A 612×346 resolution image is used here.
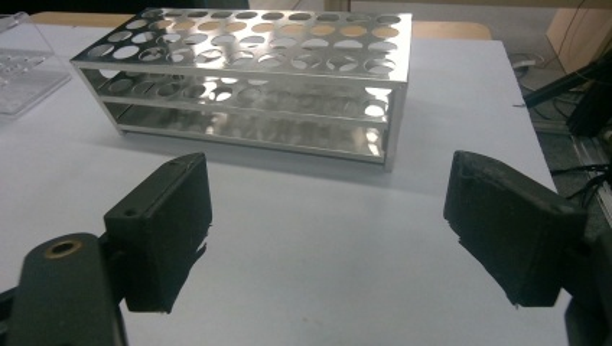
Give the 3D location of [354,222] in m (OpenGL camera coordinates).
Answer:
(0.032, -0.033, -0.205)

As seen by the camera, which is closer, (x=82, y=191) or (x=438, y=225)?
(x=438, y=225)

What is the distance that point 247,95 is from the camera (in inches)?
8.90

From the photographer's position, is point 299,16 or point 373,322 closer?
point 373,322

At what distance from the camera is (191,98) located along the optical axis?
0.23 metres

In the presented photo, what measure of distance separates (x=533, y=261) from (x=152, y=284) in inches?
3.32

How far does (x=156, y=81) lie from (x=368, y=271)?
22.2 cm

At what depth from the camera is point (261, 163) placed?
0.817 ft

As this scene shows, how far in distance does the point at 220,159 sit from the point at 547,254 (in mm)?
226

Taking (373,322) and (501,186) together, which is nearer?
(501,186)

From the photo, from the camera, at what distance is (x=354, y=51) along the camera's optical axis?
0.674ft

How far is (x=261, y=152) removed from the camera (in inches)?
10.14

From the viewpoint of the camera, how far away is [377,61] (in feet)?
0.64

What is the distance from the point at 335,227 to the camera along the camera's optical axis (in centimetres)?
20.4

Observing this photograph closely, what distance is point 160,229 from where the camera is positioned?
0.07 metres

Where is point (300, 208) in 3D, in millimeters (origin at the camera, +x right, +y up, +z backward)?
(-3, -24, -216)

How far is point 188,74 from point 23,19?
243 millimetres

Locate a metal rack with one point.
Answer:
[253,80]
